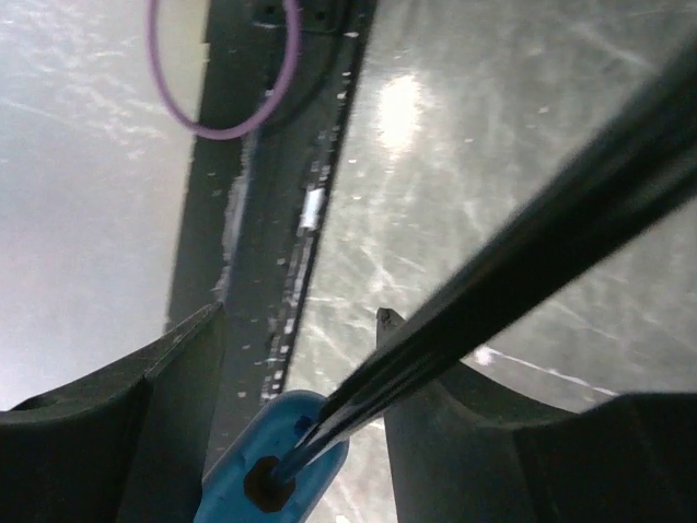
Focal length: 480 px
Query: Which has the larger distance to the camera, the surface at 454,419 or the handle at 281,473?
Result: The handle at 281,473 is farther.
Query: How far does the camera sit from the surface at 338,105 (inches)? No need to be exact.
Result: Somewhere near 13 inches.
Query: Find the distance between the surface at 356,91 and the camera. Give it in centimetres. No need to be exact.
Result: 32 centimetres from the camera.
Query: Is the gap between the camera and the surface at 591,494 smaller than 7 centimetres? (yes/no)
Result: yes
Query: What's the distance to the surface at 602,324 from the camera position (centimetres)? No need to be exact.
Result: About 29 centimetres from the camera.
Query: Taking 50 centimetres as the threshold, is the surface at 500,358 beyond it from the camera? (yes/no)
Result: no
